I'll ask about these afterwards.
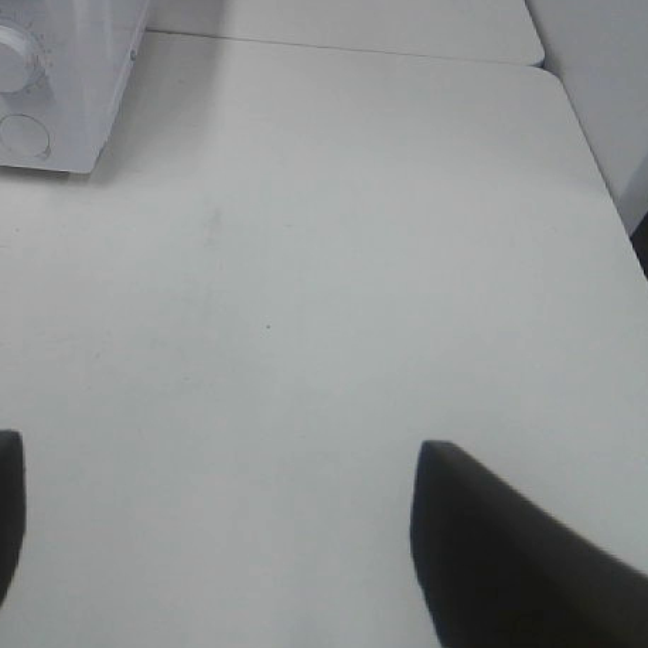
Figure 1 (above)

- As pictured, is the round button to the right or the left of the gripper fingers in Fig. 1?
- Left
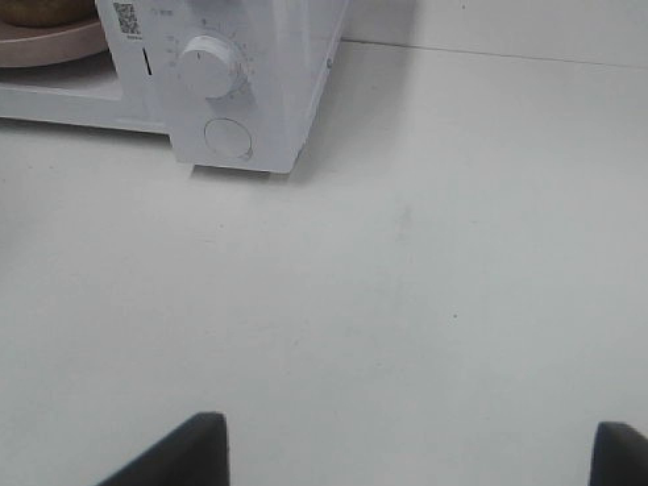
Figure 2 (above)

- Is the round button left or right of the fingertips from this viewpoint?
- Left
